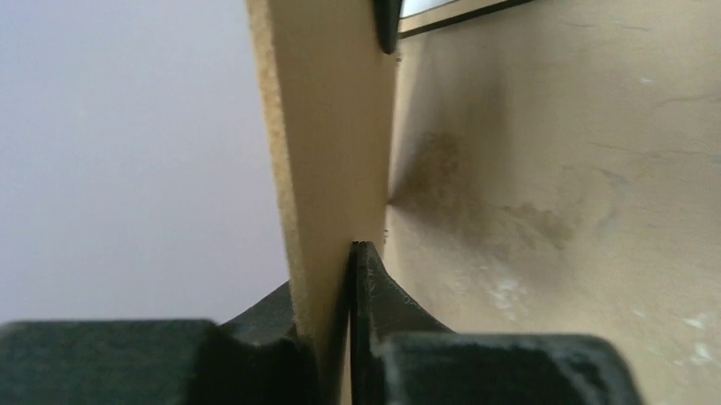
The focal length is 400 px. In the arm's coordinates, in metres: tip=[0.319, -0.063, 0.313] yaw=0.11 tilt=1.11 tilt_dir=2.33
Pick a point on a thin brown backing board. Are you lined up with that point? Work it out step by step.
Thin brown backing board: at (570, 218)
Where the gripper would land if lowered straight down: (619, 210)
Error right in the picture ≈ -0.039 m
Error up in the picture ≈ -0.011 m
Picture right, in the arm's axes = (cos(yaw), sin(yaw)) = (cos(0.11), sin(0.11)) = (0.994, 0.110)
Picture up, in the arm's axes = (-sin(yaw), cos(yaw)) = (-0.110, 0.994)
Move = error right * picture right + error up * picture up = -0.039 * (0.994, 0.110) + (-0.011) * (-0.110, 0.994) = (-0.038, -0.015) m
Target = tip + move = (0.319, -0.063) + (-0.038, -0.015) = (0.281, -0.078) m
Length of the move = sqrt((-0.038)^2 + (-0.015)^2) = 0.041 m
Lined up (within 0.02 m)? 0.041 >= 0.02, so no
